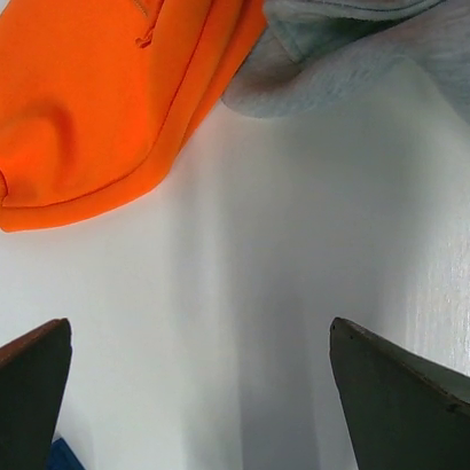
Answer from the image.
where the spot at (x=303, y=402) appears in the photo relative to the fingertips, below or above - Below.
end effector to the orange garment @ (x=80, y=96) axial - 23.0 cm.
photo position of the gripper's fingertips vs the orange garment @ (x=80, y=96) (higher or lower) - Lower.
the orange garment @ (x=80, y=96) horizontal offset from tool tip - Left: 8.9 cm.
